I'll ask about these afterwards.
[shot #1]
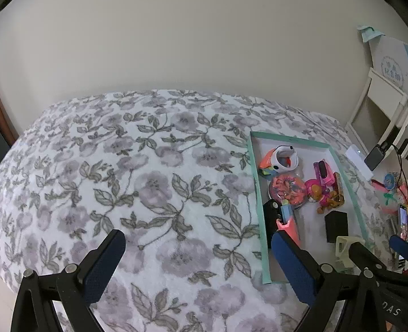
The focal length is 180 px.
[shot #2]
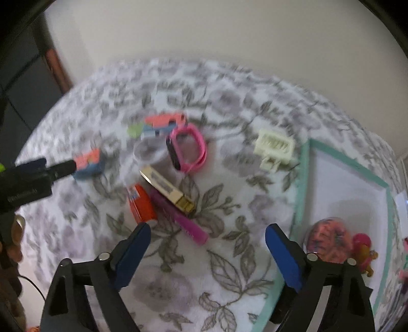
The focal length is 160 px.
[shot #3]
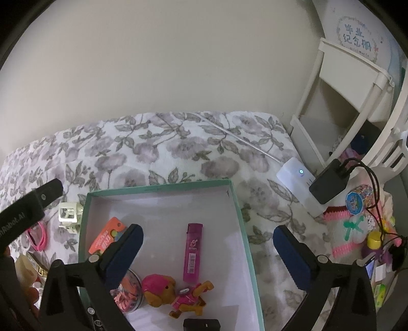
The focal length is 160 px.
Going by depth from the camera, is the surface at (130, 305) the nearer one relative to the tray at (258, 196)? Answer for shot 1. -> yes
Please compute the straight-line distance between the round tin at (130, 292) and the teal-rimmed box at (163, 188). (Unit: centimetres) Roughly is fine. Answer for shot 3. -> 15
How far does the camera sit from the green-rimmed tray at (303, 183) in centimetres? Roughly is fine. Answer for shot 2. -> 16
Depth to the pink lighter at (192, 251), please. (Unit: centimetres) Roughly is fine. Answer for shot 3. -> 19
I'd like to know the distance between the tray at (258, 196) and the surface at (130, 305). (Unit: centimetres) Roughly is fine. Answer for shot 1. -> 25
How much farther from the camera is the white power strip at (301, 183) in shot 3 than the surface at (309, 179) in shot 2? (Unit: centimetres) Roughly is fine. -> 5
